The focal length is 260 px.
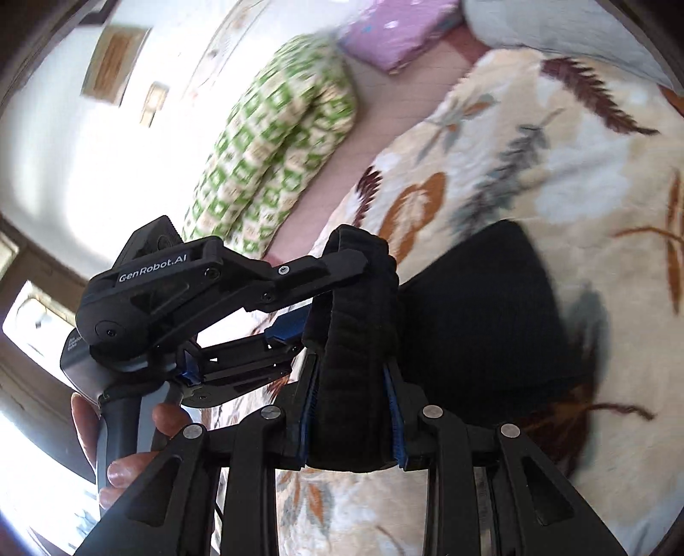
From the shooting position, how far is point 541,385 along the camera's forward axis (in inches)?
4.27

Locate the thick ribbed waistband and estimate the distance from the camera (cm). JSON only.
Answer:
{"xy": [358, 300], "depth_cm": 12.1}

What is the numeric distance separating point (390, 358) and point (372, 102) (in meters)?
0.465

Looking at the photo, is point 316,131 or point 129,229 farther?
point 129,229

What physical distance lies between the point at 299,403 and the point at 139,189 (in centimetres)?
114.5

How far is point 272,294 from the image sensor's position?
0.110 metres

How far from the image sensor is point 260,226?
521mm

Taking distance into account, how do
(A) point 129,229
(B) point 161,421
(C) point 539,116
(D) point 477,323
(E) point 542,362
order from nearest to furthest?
(B) point 161,421 → (E) point 542,362 → (D) point 477,323 → (C) point 539,116 → (A) point 129,229

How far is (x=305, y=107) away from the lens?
0.325 meters

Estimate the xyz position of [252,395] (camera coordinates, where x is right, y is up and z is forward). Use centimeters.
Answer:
(-20.5, -21.6, 50.7)

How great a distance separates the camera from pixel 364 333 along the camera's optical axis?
0.109 meters

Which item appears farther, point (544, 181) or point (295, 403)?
point (544, 181)

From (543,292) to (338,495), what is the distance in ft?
0.804

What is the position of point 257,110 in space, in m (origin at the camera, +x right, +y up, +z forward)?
(-0.142, 0.285, 0.319)

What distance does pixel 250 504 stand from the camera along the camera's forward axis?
43mm

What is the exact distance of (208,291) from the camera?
0.313 ft

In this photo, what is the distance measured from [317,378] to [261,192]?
469 millimetres

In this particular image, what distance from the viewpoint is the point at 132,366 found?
77mm

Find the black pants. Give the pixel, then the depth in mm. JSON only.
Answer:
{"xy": [483, 315], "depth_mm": 143}
